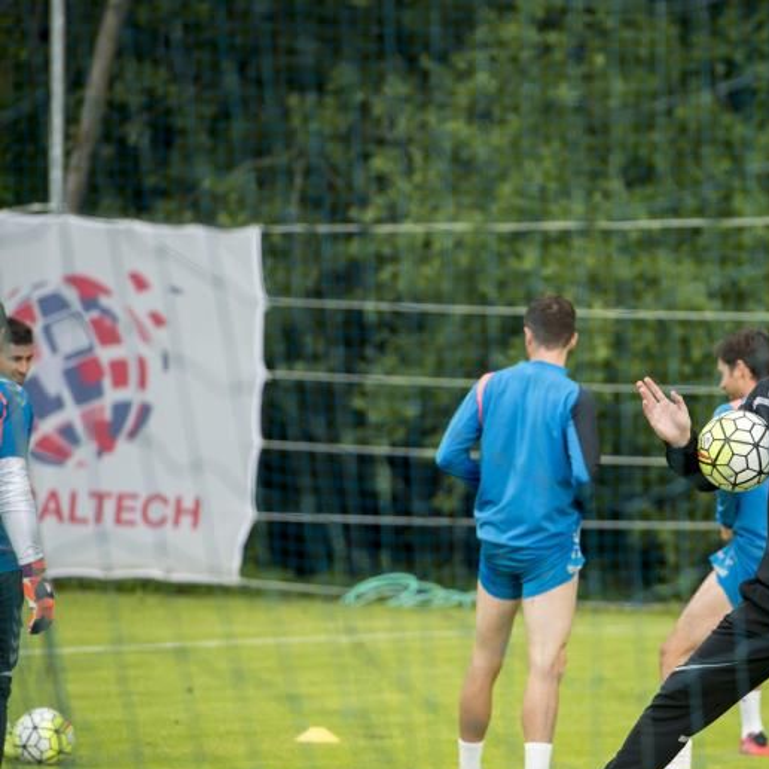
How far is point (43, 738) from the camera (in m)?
18.406
